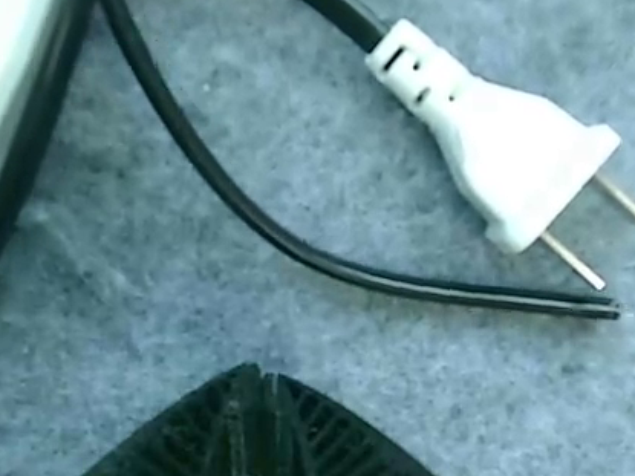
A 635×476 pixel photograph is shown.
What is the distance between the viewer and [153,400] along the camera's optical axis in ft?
0.435

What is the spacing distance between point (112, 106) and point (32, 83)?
0.027 m

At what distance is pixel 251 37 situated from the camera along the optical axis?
5.18 inches

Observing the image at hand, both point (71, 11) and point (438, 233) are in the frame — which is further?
point (438, 233)

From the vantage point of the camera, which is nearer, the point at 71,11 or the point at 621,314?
the point at 71,11

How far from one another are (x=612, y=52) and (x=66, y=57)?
0.316 ft

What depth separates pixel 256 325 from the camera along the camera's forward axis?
0.431 feet

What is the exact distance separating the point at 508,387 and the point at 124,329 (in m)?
0.074

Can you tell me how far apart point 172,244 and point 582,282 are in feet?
0.256

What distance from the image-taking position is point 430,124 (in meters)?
0.125

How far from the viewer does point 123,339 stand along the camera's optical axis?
5.21 inches

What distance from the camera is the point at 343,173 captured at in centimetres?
13.1

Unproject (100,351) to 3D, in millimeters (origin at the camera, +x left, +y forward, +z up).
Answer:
(42, 133, -22)

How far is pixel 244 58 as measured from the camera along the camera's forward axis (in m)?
0.132

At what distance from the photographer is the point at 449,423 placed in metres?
0.130

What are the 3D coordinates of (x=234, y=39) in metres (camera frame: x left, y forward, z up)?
(0.015, 0.132, 0.037)

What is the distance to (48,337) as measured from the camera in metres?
0.133

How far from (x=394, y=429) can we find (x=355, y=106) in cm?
6.2

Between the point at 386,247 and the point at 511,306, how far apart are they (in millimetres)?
26

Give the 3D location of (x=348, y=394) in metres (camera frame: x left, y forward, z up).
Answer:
(-0.006, 0.131, -0.030)
